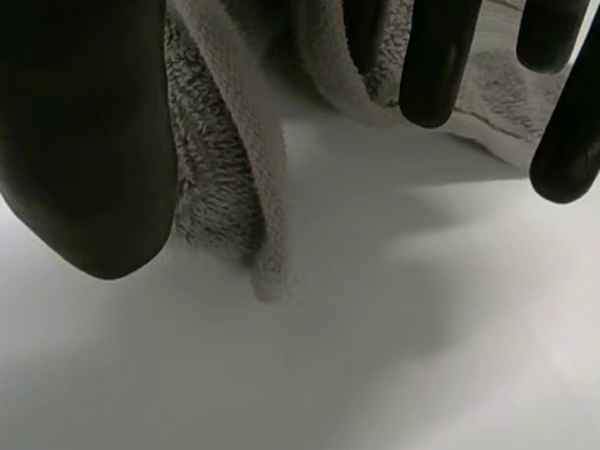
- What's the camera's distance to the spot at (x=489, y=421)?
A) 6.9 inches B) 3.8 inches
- A
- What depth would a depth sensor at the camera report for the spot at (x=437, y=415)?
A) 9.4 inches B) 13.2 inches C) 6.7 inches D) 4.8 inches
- C
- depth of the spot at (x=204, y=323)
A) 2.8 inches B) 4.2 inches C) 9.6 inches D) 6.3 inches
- D
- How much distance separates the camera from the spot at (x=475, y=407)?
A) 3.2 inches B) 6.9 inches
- B
